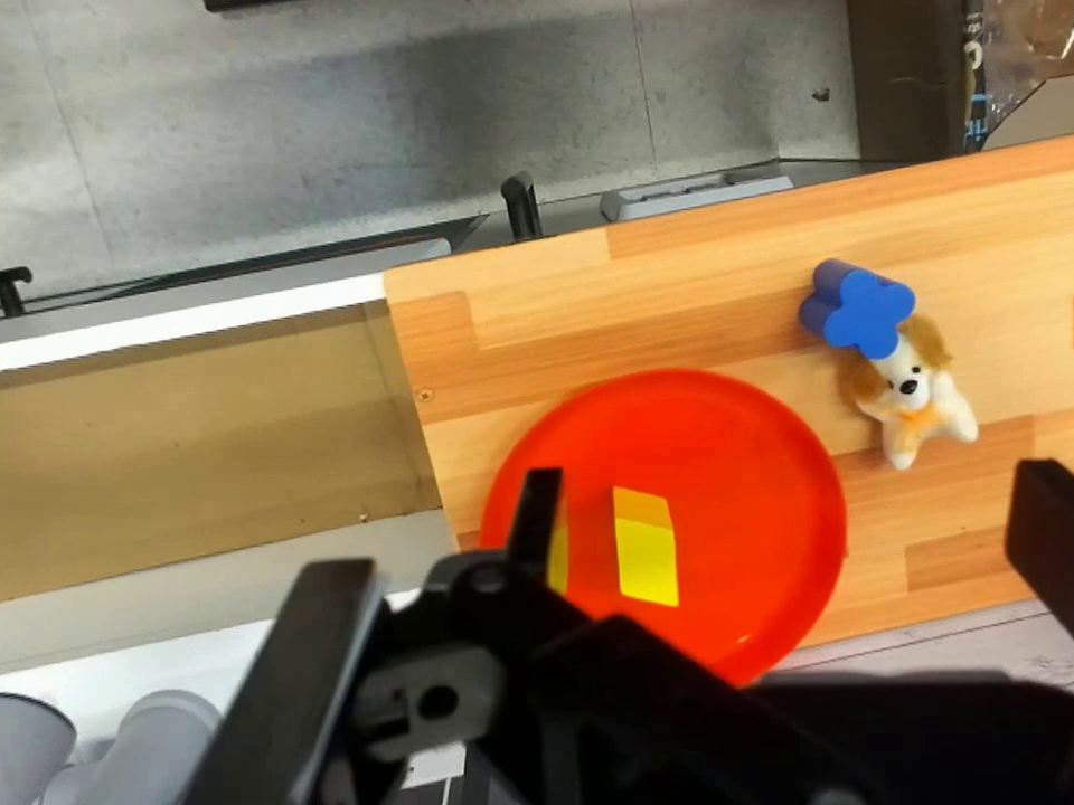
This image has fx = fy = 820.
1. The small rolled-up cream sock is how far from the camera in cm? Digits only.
not in frame
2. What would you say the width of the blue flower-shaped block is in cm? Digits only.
4.3
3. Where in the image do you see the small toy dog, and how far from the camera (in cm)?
x=921, y=404, 37.1 cm
